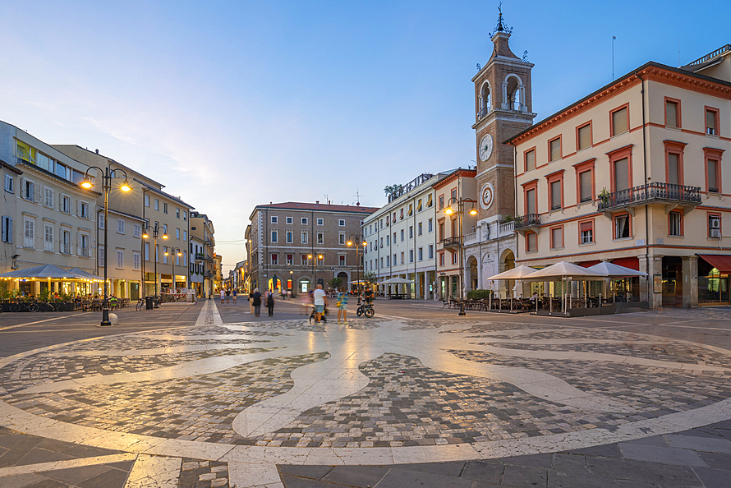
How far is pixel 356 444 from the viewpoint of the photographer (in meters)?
4.11

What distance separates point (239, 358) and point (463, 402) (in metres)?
5.26

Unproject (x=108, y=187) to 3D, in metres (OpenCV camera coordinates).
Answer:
(-11.05, -2.41, 19.26)

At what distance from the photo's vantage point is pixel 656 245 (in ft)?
76.5

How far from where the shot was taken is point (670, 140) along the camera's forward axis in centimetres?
2408

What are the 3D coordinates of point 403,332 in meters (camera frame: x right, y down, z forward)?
(1.25, 2.87, 14.09)

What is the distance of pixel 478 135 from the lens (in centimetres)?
4029

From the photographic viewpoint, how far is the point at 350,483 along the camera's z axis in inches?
130

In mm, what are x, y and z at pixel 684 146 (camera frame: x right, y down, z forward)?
(18202, -5535, 24535)

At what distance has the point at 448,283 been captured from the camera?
46.5 meters

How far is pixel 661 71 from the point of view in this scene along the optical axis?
23895 mm

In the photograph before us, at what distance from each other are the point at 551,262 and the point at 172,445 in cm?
3058

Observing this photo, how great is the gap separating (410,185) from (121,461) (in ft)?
195

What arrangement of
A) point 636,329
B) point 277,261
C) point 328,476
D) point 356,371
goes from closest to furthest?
point 328,476 → point 356,371 → point 636,329 → point 277,261

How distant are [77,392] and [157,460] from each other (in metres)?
3.47

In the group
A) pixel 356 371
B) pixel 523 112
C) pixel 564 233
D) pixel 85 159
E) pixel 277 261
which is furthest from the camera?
pixel 277 261

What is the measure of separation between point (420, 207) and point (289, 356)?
44865 millimetres

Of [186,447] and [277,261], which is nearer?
[186,447]

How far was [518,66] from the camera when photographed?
37223 millimetres

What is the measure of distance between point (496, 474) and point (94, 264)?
44.6 metres

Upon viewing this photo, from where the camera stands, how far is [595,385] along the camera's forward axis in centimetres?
630
